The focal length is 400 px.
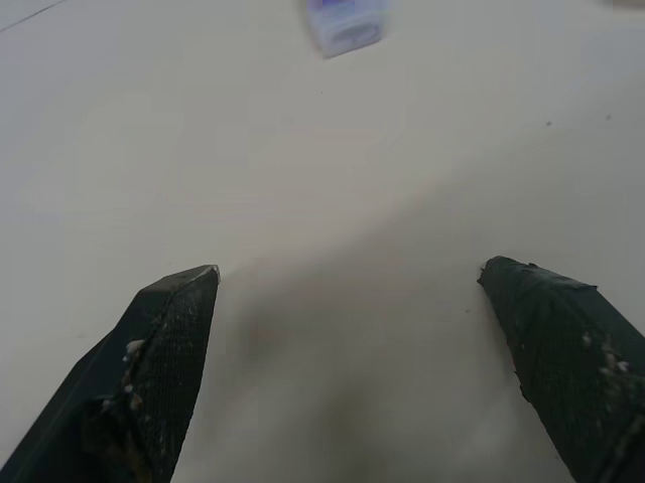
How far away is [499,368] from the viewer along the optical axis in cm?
9.5

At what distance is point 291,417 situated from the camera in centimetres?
9.5

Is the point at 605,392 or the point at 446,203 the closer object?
the point at 605,392

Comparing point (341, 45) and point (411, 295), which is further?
point (341, 45)

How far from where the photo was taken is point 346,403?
0.096 m

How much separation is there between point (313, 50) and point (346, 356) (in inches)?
4.46

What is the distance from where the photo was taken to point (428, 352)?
97 millimetres

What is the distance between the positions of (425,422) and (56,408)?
0.242 feet

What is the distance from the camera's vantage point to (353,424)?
93 mm

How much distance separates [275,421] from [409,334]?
0.039 m

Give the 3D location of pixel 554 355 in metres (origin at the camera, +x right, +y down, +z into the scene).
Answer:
(0.042, 0.020, 0.072)

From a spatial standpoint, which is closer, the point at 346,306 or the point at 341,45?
the point at 346,306

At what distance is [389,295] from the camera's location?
106 millimetres

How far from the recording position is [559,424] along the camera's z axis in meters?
0.071

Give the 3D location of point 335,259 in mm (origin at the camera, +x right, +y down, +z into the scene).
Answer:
(4, 4, 112)

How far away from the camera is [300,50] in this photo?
0.496ft

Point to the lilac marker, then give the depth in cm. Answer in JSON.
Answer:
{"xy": [345, 23], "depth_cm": 14.2}
